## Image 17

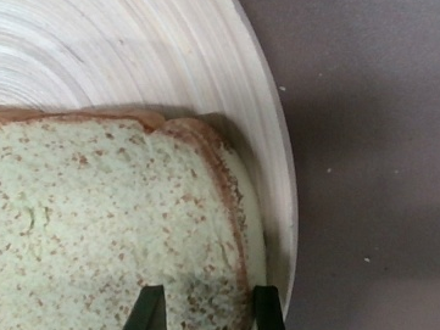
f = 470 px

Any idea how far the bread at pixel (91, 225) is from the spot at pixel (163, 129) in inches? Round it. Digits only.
2

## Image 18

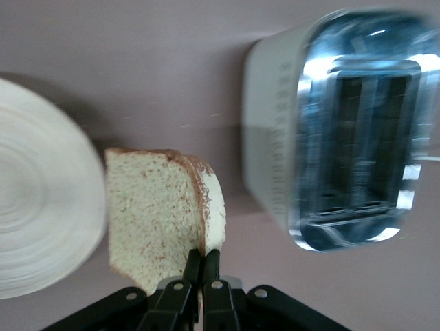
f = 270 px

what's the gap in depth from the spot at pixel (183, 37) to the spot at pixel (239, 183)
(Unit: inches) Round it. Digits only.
3

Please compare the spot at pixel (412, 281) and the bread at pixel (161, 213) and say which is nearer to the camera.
bread at pixel (161, 213)

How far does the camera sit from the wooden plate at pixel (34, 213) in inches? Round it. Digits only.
15

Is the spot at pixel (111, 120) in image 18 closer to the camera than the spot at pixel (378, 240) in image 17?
no

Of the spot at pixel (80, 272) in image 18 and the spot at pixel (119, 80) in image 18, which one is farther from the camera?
spot at pixel (80, 272) in image 18

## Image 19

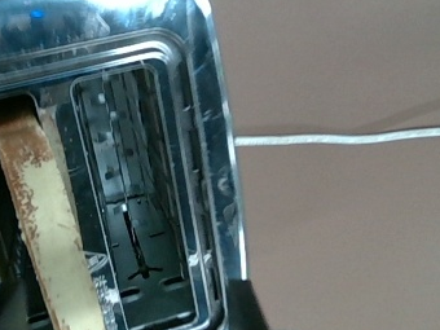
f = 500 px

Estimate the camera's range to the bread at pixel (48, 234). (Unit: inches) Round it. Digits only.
8

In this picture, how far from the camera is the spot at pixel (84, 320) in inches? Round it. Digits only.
9

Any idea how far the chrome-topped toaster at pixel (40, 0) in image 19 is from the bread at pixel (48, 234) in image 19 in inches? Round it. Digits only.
4

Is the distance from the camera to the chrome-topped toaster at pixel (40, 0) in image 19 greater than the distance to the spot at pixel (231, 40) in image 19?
no

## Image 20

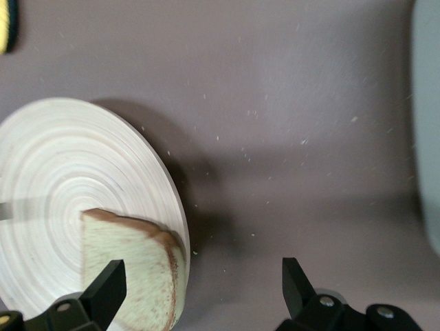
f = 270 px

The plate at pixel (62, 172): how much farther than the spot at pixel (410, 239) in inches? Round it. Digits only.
4

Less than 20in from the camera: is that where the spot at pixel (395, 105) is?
yes

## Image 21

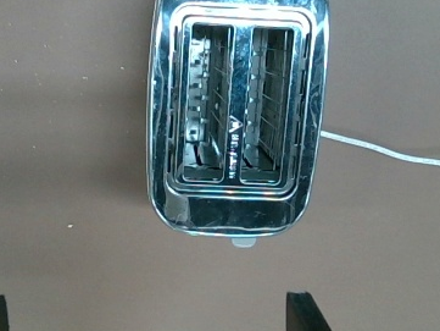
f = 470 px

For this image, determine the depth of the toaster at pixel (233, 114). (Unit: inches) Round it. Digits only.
16

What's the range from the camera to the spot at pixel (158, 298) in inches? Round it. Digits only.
26

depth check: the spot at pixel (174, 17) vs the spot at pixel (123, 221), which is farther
spot at pixel (123, 221)

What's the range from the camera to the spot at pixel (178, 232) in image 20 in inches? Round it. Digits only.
11

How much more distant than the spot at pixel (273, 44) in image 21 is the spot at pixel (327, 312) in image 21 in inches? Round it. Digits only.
9

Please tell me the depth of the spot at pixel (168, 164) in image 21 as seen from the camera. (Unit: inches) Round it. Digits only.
16

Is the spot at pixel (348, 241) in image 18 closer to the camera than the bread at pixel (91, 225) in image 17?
no

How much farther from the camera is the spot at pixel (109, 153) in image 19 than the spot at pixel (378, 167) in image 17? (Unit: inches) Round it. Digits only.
2

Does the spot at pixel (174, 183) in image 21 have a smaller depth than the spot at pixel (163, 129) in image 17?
no

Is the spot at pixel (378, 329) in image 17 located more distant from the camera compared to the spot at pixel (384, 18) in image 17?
yes

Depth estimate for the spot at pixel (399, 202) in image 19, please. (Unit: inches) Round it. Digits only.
20

